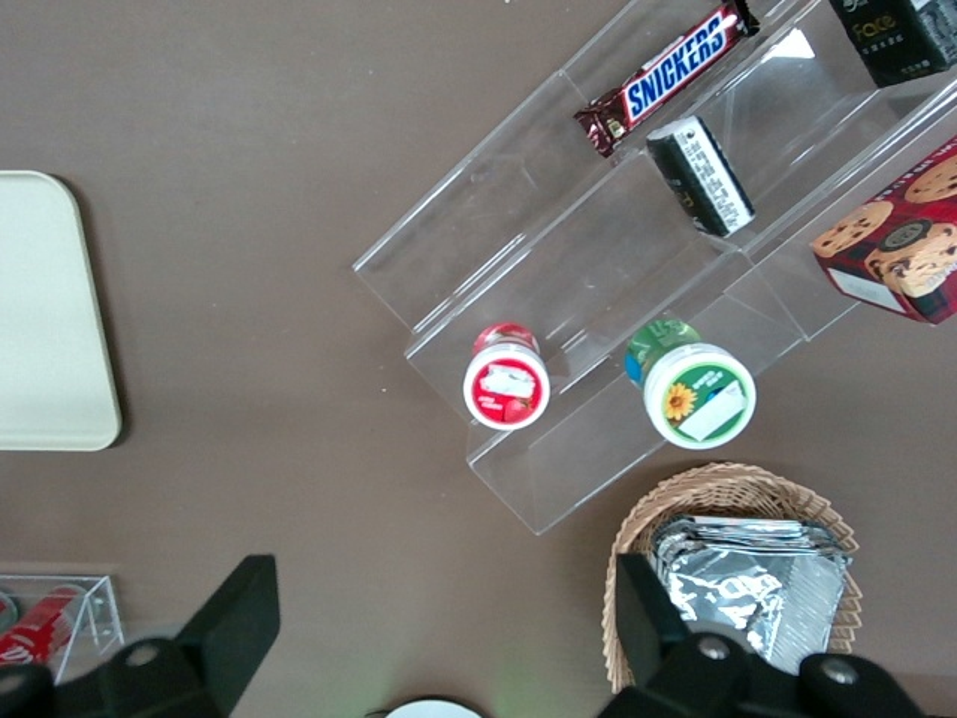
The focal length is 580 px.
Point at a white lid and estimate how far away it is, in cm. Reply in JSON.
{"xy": [506, 389], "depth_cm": 36.7}
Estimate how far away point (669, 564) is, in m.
0.50
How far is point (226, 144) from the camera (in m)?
0.49
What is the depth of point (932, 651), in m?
0.62
